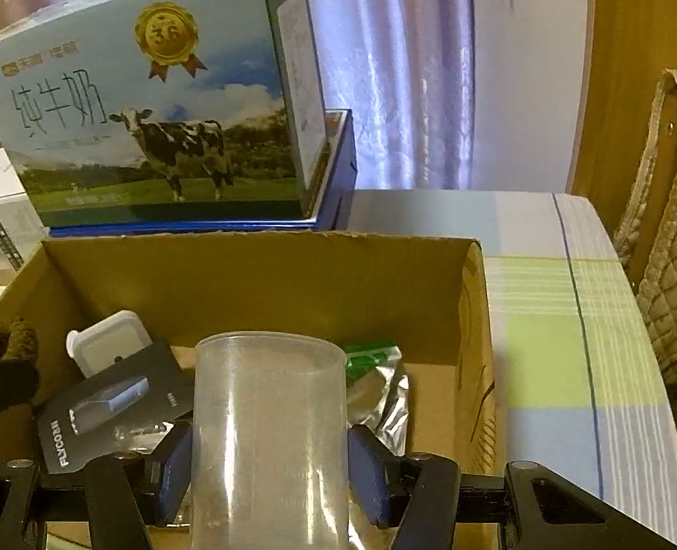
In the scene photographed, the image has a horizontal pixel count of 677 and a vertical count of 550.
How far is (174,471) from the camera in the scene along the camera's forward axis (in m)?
0.103

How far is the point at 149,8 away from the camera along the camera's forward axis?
0.877 ft

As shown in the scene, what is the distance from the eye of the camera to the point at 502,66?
84.6 centimetres

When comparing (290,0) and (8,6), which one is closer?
(290,0)

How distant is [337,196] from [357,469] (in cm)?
36.3

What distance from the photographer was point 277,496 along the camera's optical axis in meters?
0.115

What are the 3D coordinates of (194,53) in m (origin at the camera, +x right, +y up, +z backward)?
(-0.091, 0.151, -0.290)

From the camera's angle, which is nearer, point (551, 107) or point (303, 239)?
point (303, 239)

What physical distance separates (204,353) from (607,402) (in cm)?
33.3

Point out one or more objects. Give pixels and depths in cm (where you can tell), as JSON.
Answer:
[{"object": "clear plastic cup", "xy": [270, 447]}, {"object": "FLYCO pack", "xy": [108, 409], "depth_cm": 31.5}]

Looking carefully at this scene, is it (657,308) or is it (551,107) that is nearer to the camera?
(657,308)

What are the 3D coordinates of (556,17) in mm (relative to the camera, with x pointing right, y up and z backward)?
(283, 327, -503)

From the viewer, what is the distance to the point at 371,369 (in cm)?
33.5

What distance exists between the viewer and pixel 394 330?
1.151 feet

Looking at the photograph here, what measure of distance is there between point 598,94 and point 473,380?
385 mm

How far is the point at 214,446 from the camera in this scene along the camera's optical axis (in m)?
0.120

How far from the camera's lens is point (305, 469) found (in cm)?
12.0

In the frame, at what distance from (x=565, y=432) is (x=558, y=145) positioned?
389 millimetres
